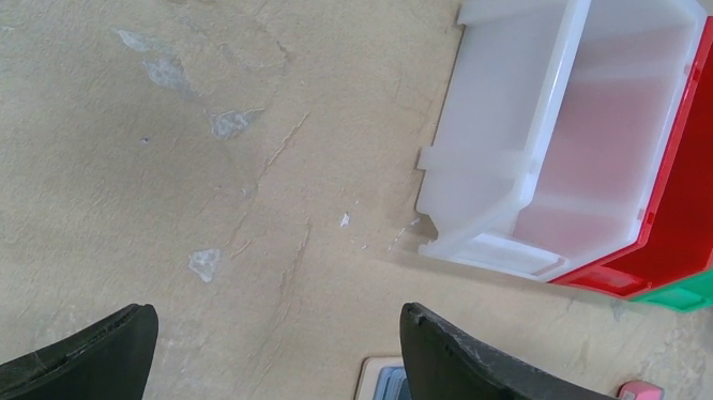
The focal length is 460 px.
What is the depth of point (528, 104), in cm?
22.6
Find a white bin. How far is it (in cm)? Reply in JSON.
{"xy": [541, 162], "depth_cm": 22.0}
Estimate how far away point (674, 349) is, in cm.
52.6
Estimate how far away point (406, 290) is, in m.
0.302
